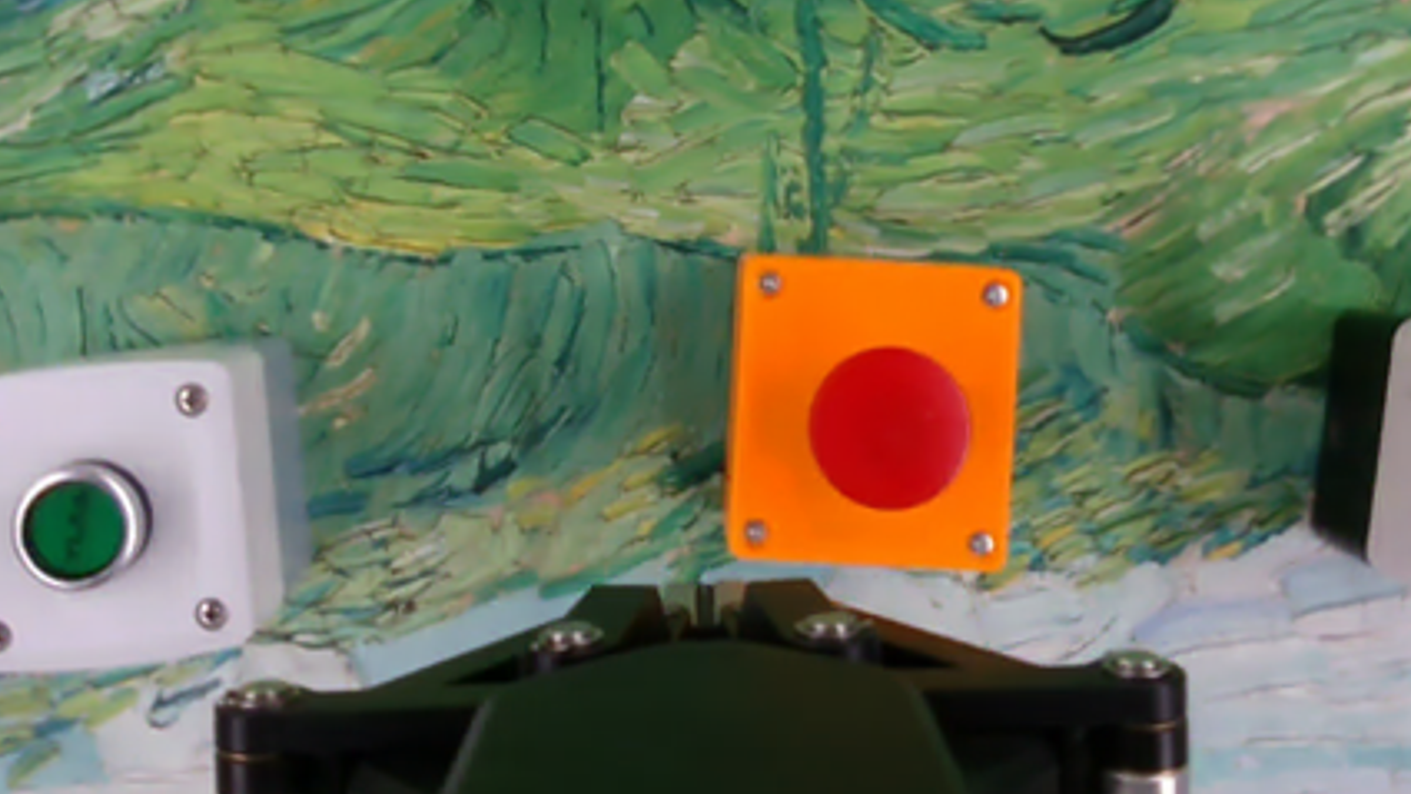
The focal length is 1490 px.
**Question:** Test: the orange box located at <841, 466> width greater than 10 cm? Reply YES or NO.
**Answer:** NO

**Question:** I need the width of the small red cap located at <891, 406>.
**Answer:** I'd say 3.8 cm.

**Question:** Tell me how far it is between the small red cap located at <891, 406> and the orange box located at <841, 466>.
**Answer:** It comes to 1.9 cm.

